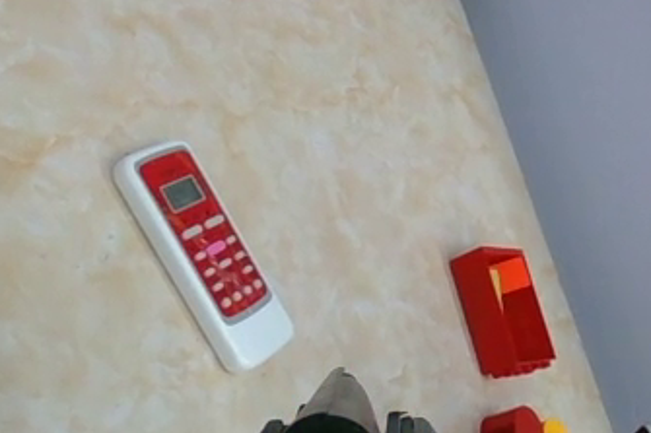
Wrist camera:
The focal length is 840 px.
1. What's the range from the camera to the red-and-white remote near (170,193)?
45.9 cm.
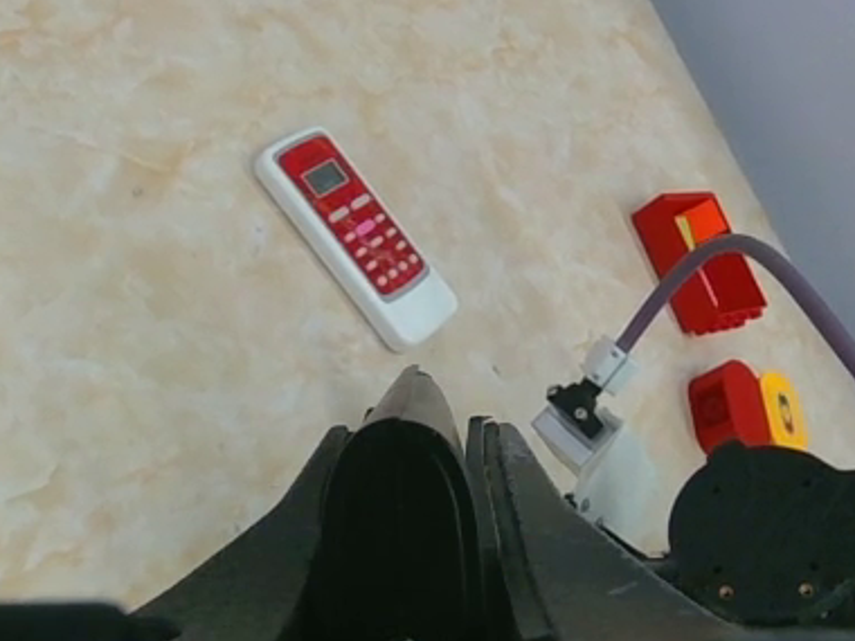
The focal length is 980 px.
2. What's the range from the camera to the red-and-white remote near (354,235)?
53.0 cm.
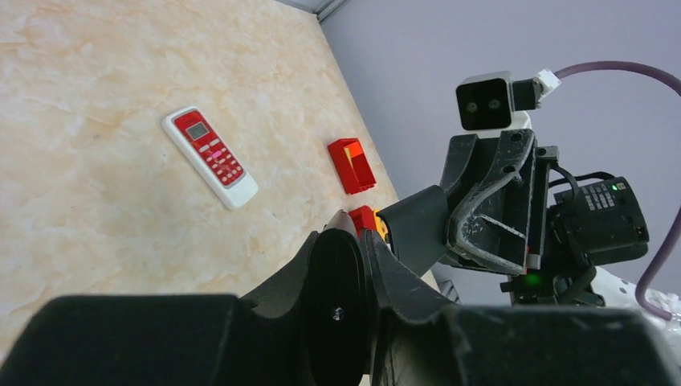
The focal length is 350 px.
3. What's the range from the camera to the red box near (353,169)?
67.9 cm.
